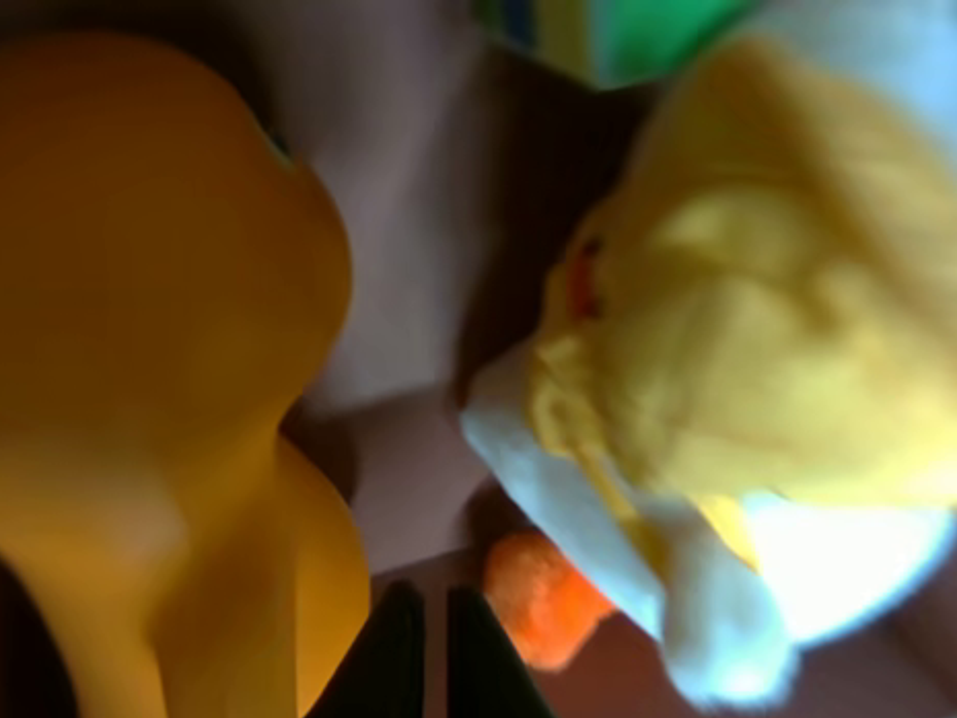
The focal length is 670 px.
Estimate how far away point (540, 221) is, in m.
0.137
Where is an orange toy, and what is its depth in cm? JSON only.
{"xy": [550, 607], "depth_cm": 14.9}
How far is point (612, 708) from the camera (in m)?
0.154
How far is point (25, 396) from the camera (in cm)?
7.3
